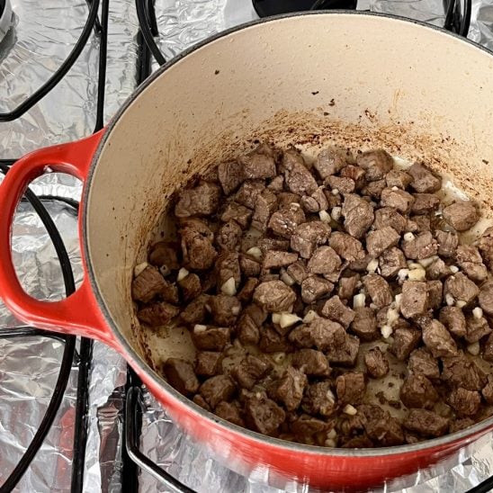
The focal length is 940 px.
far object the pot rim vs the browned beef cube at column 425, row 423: The browned beef cube.
